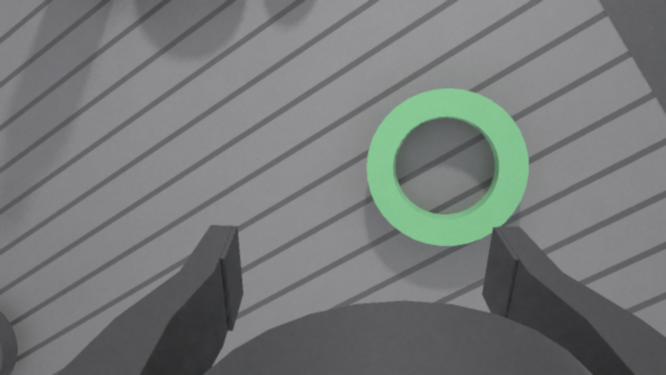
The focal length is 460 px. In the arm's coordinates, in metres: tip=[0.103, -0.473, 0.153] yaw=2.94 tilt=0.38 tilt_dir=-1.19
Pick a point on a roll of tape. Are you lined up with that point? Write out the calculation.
Roll of tape: at (498, 190)
Where the gripper would land: (407, 184)
Error right in the image ≈ 0.066 m
Error up in the image ≈ -0.001 m
Image right, in the arm's axes = (cos(yaw), sin(yaw)) = (cos(2.94), sin(2.94)) = (-0.980, 0.200)
Image up, in the arm's axes = (-sin(yaw), cos(yaw)) = (-0.200, -0.980)
Move = error right × image right + error up × image up = 0.066 × (-0.980, 0.200) + (-0.001) × (-0.200, -0.980) = (-0.064, 0.014) m
New position = tip + move = (0.103, -0.473) + (-0.064, 0.014) = (0.039, -0.459) m
Length of the move = √((-0.064)² + 0.014²) = 0.066 m
Lined up (within 0.02 m)? 0.066 ≥ 0.02, so no
